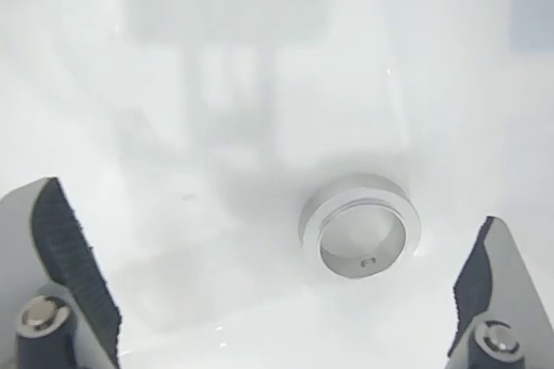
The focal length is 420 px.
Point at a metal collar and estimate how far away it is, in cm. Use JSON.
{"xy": [359, 195], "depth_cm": 16.4}
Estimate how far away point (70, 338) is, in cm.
8.1
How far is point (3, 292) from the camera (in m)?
0.09
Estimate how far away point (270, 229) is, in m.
0.18
